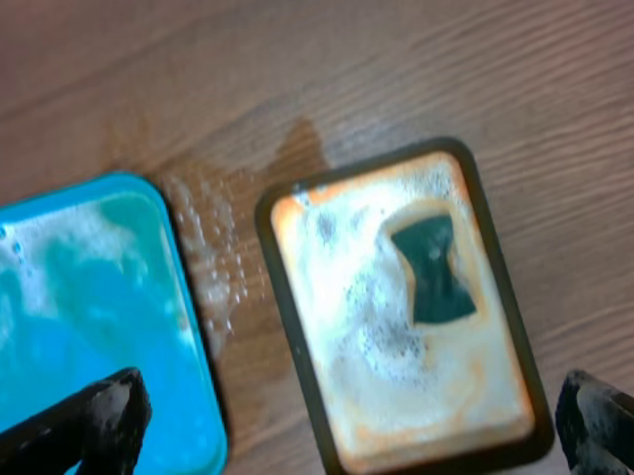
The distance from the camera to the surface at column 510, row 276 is 36.2 cm.
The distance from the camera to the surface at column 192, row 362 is 41.3 cm.
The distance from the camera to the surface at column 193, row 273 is 41.7 cm.
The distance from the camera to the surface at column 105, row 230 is 42.9 cm.
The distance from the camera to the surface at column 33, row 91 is 45.2 cm.
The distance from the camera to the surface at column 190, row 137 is 42.0 cm.
